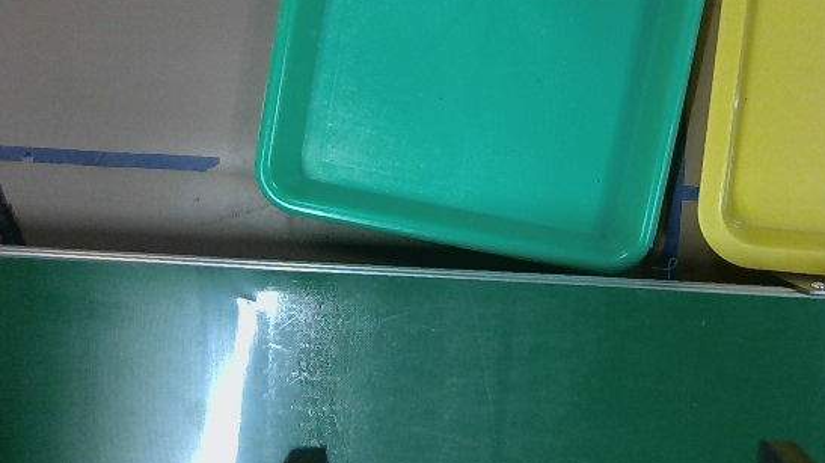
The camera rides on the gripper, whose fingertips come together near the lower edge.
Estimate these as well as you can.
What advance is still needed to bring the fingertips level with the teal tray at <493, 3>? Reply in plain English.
Along the gripper's pointing direction, the teal tray at <493, 3> lies ahead of the fingertips by 0.304 meters.
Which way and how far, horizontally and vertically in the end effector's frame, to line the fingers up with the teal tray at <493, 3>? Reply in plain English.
To center the teal tray at <493, 3> on the tool axis, the gripper moves 0.008 meters left and 0.154 meters up.
